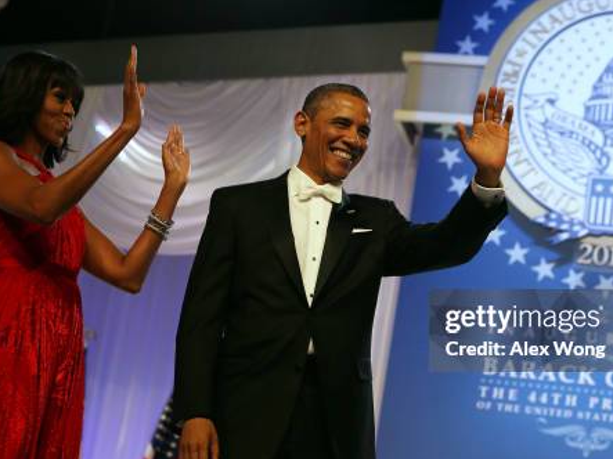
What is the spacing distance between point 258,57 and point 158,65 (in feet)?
2.47

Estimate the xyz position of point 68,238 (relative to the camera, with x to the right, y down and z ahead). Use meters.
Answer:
(-0.50, 0.02, 2.31)

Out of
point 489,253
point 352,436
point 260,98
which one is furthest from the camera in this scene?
point 260,98

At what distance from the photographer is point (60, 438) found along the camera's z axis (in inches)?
85.9

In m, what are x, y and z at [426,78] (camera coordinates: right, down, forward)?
(0.58, -0.73, 5.20)

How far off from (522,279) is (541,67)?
1007 millimetres

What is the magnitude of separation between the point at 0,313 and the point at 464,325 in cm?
126

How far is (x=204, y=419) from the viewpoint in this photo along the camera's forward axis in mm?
2180

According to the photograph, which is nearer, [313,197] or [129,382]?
[313,197]

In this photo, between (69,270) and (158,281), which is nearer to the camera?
(69,270)

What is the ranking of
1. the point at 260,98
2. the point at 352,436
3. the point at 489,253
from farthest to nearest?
the point at 260,98
the point at 489,253
the point at 352,436

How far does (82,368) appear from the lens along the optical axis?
228 cm

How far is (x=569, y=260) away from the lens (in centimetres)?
468

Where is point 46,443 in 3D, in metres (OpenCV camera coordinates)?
(-0.51, 0.42, 2.16)

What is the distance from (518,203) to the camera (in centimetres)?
480

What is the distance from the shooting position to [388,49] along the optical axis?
258 inches

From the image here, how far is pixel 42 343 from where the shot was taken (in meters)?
2.17

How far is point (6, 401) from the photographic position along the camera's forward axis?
2.10 meters

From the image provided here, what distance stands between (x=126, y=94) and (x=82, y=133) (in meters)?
4.78

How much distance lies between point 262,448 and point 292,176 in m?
0.67

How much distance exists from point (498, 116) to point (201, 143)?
4.46 metres

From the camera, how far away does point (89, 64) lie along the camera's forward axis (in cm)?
755

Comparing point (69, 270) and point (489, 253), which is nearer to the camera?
point (69, 270)
